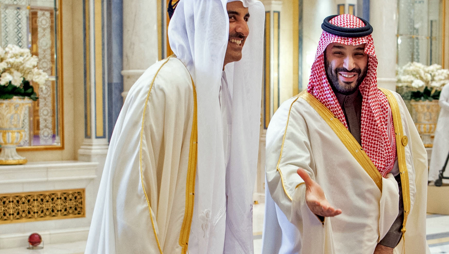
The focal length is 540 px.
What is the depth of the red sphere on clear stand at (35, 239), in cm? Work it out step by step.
Endpoints: (28, 239), (41, 239)
Actual span: about 13.1 cm
Span in pixels = 41 - 28 = 13 px
Depth = focal length * actual span / span in pixels = 540 * 13.1 / 13 = 544.2 cm
